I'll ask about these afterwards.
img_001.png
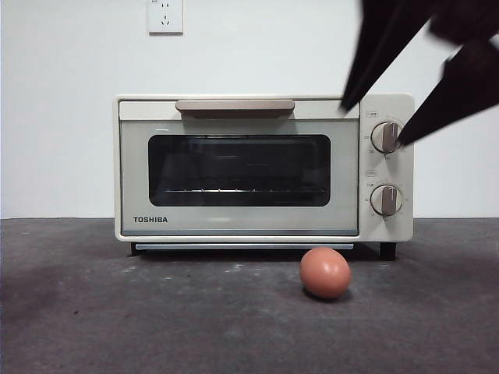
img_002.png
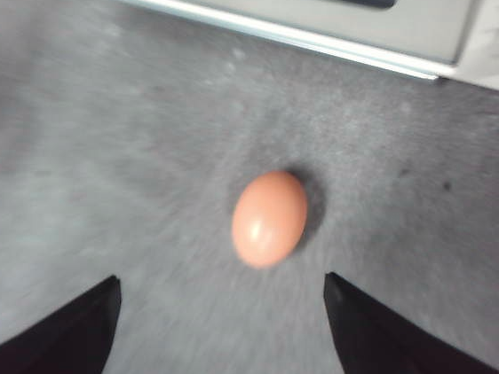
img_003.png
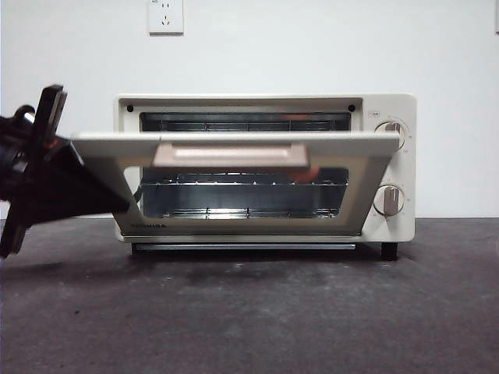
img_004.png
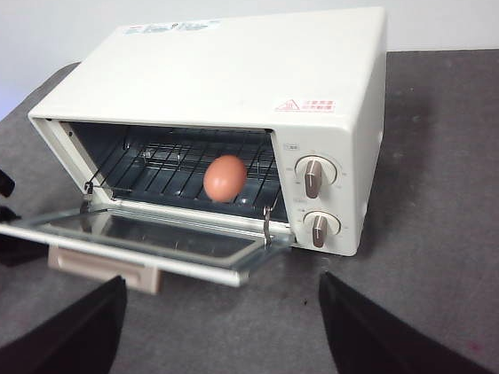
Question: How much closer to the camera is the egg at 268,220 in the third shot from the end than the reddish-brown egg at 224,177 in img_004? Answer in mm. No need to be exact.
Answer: 188 millimetres

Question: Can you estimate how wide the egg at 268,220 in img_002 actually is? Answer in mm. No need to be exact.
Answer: about 44 millimetres

